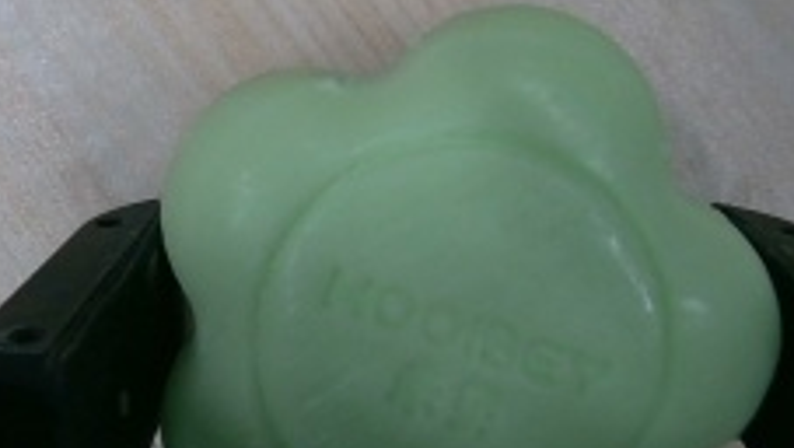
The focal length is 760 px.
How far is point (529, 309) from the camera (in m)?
0.062
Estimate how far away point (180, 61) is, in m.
0.104
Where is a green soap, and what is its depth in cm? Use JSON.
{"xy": [484, 341], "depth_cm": 6.2}
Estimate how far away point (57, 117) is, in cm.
10.4
